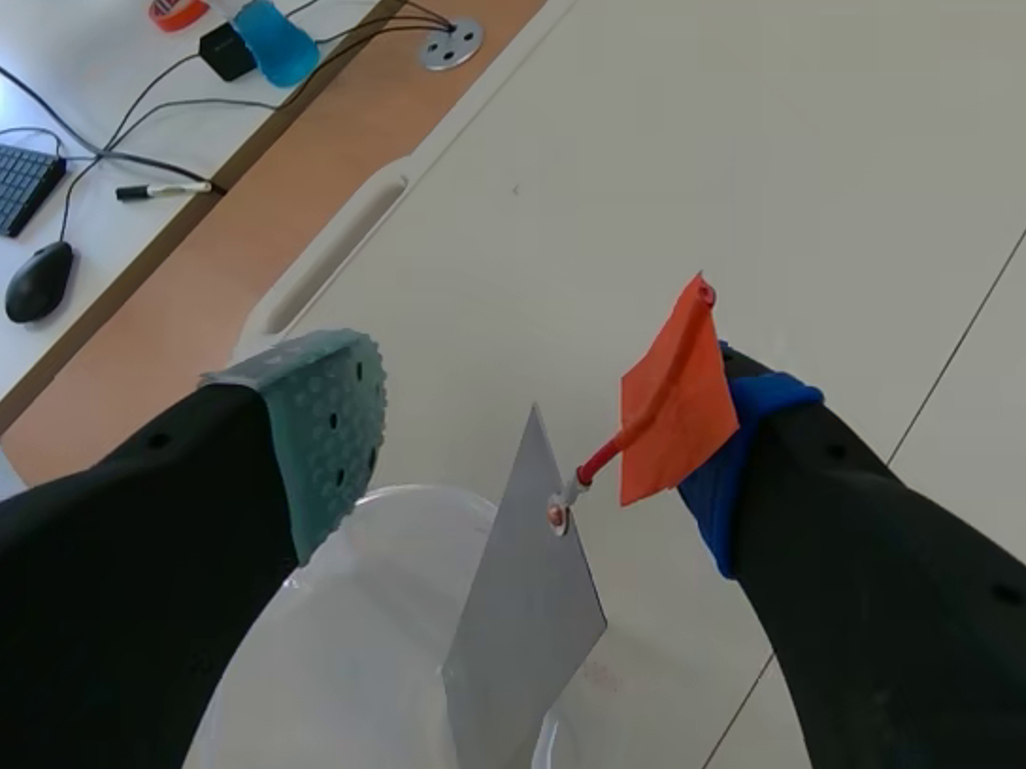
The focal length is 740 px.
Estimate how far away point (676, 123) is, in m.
0.344
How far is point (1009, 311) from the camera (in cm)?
25.5
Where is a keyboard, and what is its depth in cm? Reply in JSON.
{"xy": [8, 183], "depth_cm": 90.0}
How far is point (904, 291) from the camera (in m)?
0.271
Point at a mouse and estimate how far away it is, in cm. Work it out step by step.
Pixel: (40, 276)
Edges: (8, 317), (72, 253)
Apparent size = √((72 − 8)² + (317 − 253)²) = 91 px
True size ≈ 9.0 cm
Distance from the camera = focal length × true size / apparent size = 740 × 9.0 / 91 = 73.2 cm
